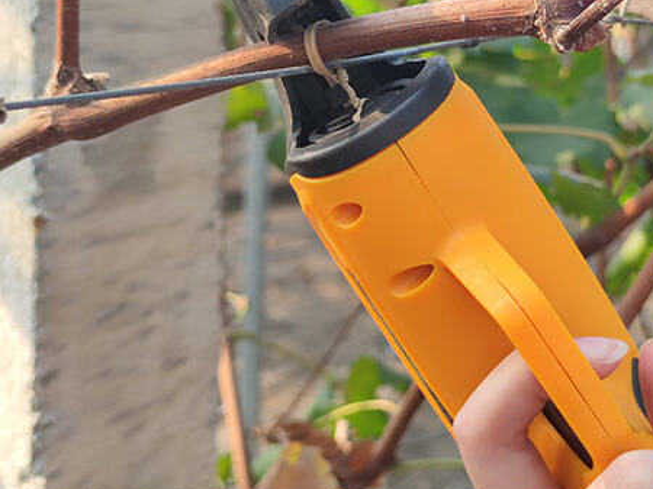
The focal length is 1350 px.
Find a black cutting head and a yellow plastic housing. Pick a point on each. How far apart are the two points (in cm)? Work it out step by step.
Black cutting head: at (289, 9), depth ≈ 55.6 cm
Yellow plastic housing: at (479, 277), depth ≈ 54.2 cm
Gap in the image plane ≈ 13.4 cm
Depth gap = 55.6 - 54.2 = 1.4 cm
Straight-line distance = √(gap in the image plane² + depth gap²) = √(13.4² + 1.4²) = 13.5 cm
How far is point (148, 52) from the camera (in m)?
0.854
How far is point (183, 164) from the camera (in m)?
0.897
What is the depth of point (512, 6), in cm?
53.8
